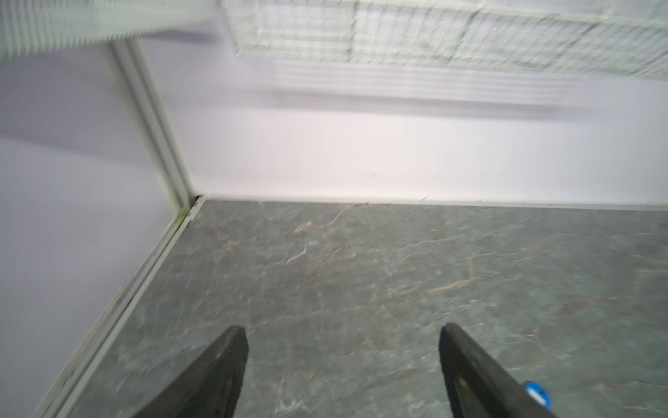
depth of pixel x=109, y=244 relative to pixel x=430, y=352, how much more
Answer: 0.045 m.
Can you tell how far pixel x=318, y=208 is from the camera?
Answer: 0.473 m.
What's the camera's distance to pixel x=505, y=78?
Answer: 0.403 m.
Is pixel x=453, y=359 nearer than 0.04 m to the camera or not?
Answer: No.
